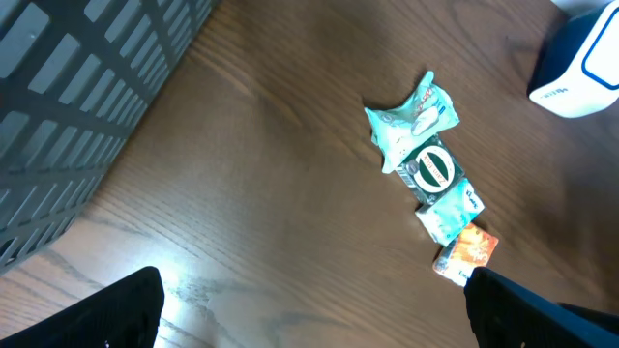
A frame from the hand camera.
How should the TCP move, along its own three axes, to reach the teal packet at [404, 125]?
Right: 10.3 cm, then down: 3.2 cm, then forward: 26.9 cm.
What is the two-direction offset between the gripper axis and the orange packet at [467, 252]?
Right: 18.9 cm, then down: 18.0 cm.
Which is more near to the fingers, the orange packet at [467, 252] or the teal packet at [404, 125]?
The teal packet.
